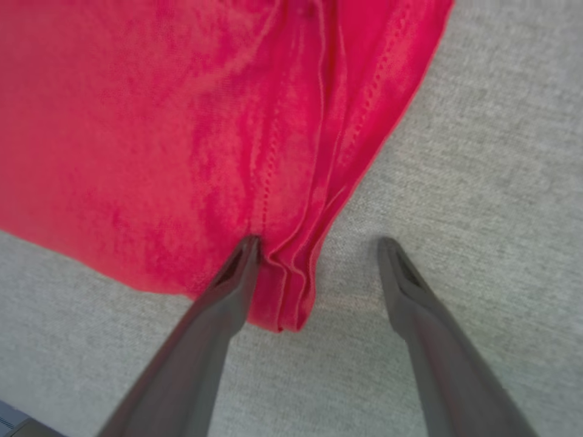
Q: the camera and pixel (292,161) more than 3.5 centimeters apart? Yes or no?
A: yes
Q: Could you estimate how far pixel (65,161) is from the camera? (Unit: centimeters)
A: 10.7 centimeters
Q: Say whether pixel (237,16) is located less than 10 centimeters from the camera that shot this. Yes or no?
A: yes
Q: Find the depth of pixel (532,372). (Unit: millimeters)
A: 86 millimeters
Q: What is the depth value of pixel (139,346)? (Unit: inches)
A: 4.8 inches
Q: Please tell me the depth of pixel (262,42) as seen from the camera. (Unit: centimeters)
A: 8.2 centimeters
